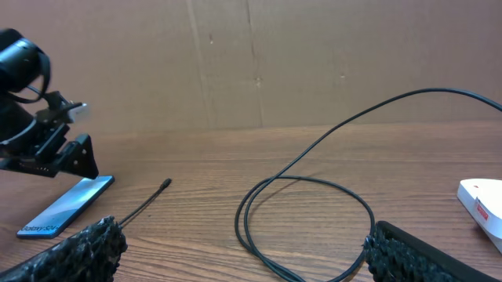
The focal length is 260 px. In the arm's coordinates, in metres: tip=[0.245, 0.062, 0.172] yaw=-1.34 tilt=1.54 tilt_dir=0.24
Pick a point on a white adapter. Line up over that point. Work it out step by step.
White adapter: pixel (483, 206)
Spot straight below the gripper: below the image
Offset right in the image ~ 0.230 m
Offset up in the image ~ 0.142 m
Image right, in the arm's axes = (cos(yaw), sin(yaw)) = (cos(-1.34), sin(-1.34)) = (0.229, -0.973)
Image up, in the arm's axes = (-sin(yaw), cos(yaw)) = (0.973, 0.229)
Move = offset right * image right + offset up * image up = 0.230 * (0.229, -0.973) + 0.142 * (0.973, 0.229) = (0.191, -0.191) m
Target = tip + move = (0.245, 0.062) + (0.191, -0.191) = (0.436, -0.129) m
Length of the move = sqrt(0.191**2 + (-0.191)**2) = 0.270 m
Already lined up (within 0.02 m)? 0.270 >= 0.02, so no
